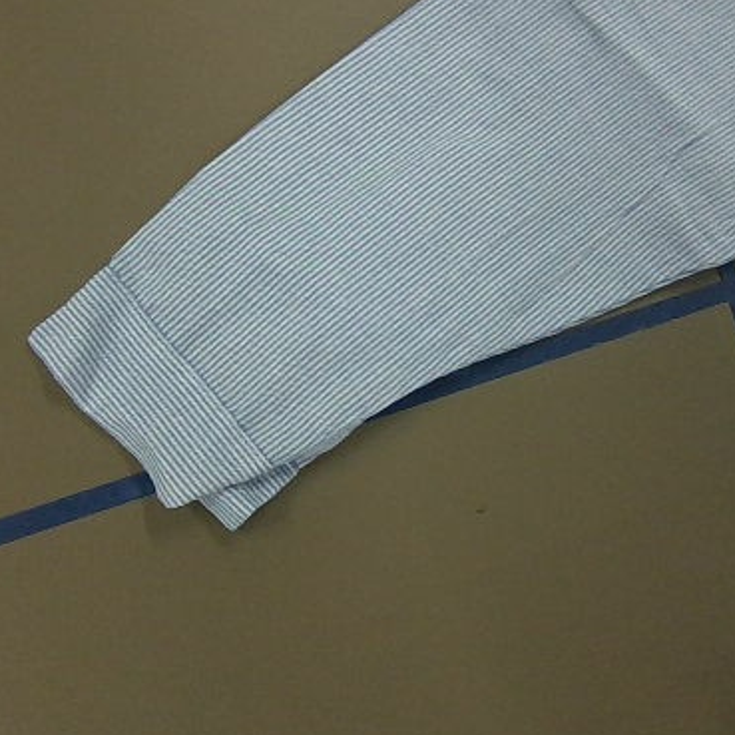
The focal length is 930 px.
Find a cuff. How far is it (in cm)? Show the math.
Pixel: (106, 351)
Edge pixels: (66, 304), (222, 488)
Size in pixels = √((222 - 66)² + (488 - 304)²) = 241 px
Physical size ≈ 9.7 cm
Depth = focal length × physical size / size in pixels = 930 × 9.7 / 241 = 37.4 cm
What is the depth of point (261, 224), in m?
0.386
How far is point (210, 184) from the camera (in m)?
0.388
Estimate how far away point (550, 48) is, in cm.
42.0
